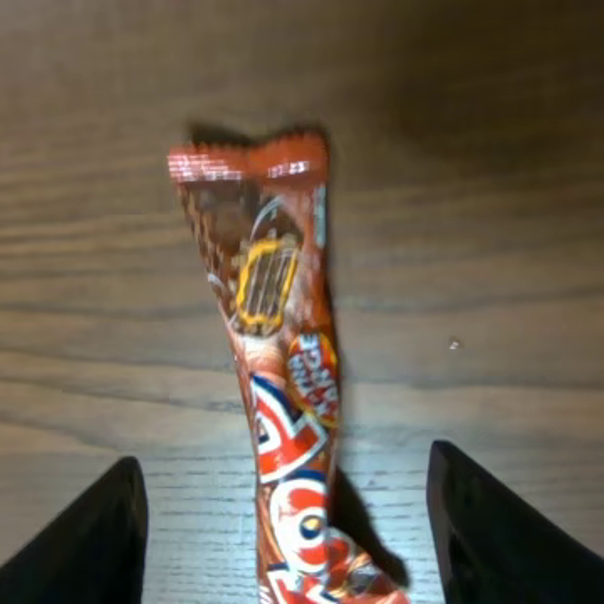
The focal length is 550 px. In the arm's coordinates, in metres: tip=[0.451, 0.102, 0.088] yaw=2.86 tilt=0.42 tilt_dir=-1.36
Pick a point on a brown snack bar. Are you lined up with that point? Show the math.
Brown snack bar: pixel (249, 185)
Going straight down, the gripper lands at: (325, 395)
Error right in the picture: about -0.027 m
Error up in the picture: about 0.067 m
Picture right, in the arm's axes = (cos(yaw), sin(yaw)) = (cos(2.86), sin(2.86)) = (-0.961, 0.278)
Picture up, in the arm's axes = (-sin(yaw), cos(yaw)) = (-0.278, -0.961)
Move = error right * picture right + error up * picture up = -0.027 * (-0.961, 0.278) + 0.067 * (-0.278, -0.961) = (0.007, -0.072) m
Target = tip + move = (0.451, 0.102) + (0.007, -0.072) = (0.458, 0.030) m
Distance to move = sqrt(0.007^2 + (-0.072)^2) = 0.072 m
Lined up (within 0.02 m)? 0.072 >= 0.02, so no
